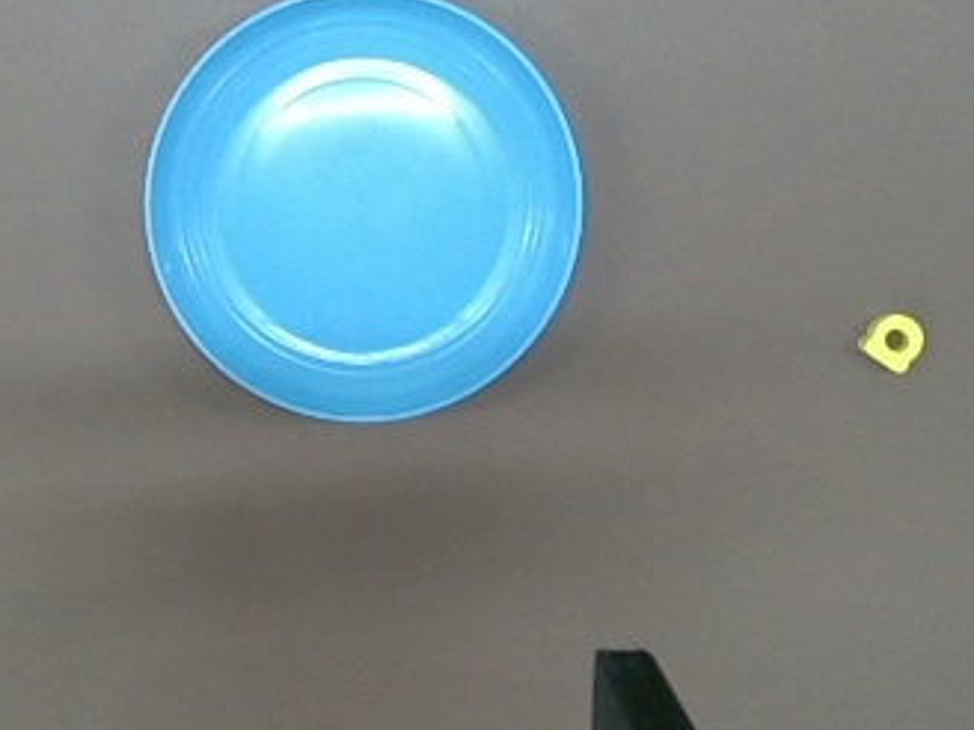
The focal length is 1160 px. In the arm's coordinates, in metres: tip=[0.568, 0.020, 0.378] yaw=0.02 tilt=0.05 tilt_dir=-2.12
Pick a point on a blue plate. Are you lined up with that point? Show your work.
Blue plate: pixel (366, 247)
Going straight down, the gripper lands at: (329, 271)
Gap right in the image ~ 0.017 m
Gap up in the image ~ 0.011 m
Image right, in the arm's axes = (cos(yaw), sin(yaw)) = (cos(0.02), sin(0.02)) = (1.000, 0.020)
Image up, in the arm's axes = (-sin(yaw), cos(yaw)) = (-0.020, 1.000)
Move = gap right * image right + gap up * image up = 0.017 * (1.000, 0.020) + 0.011 * (-0.020, 1.000) = (0.017, 0.011) m
Target = tip + move = (0.568, 0.020) + (0.017, 0.011) = (0.585, 0.031) m
Distance to move = sqrt(0.017**2 + 0.011**2) = 0.02025 m
Lined up (within 0.02 m)? 0.02025 >= 0.02, so no
